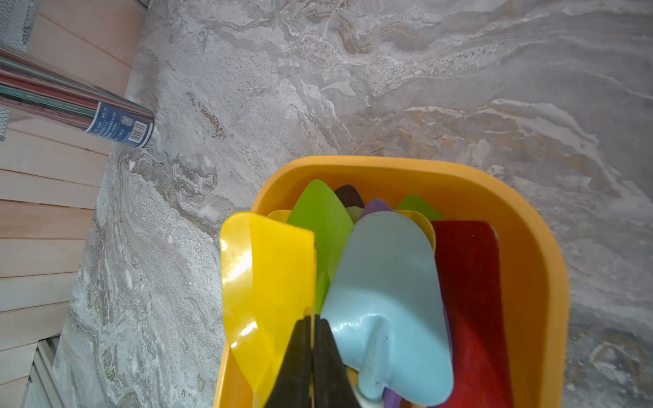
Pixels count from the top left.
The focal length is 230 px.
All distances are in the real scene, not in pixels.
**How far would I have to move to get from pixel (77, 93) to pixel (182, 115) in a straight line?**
Straight line: 122 mm.

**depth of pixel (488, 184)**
Depth: 101 mm.

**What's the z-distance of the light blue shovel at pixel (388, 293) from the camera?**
Roughly 118 mm from the viewpoint.

